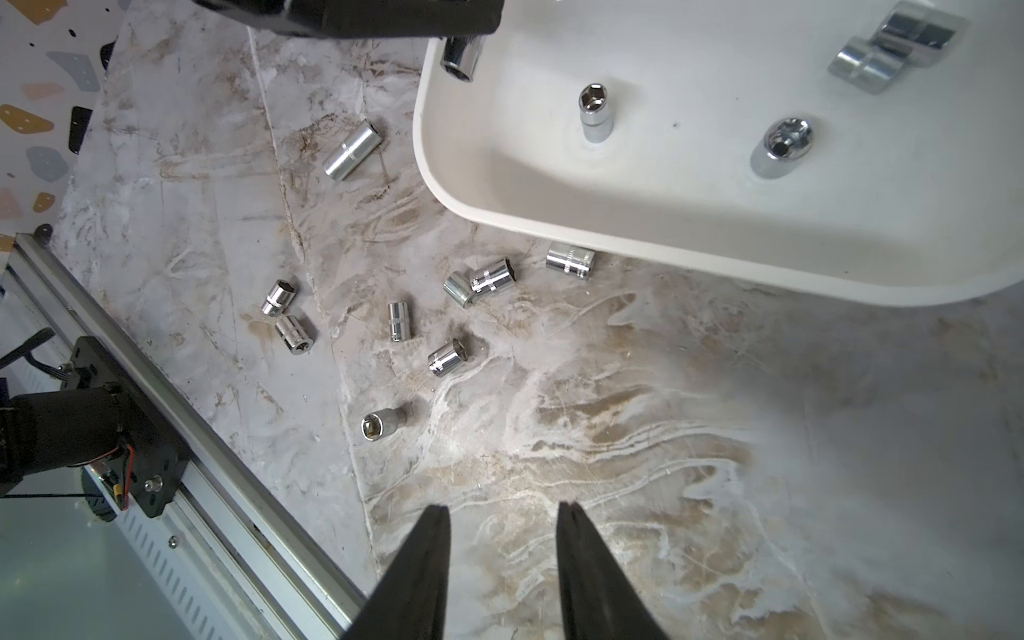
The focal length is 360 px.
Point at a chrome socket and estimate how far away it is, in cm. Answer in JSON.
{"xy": [360, 143], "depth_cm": 25.9}
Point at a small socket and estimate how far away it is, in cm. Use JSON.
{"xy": [282, 292], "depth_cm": 27.8}
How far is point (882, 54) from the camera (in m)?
0.16
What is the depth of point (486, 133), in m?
0.23
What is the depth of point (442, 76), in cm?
18.6
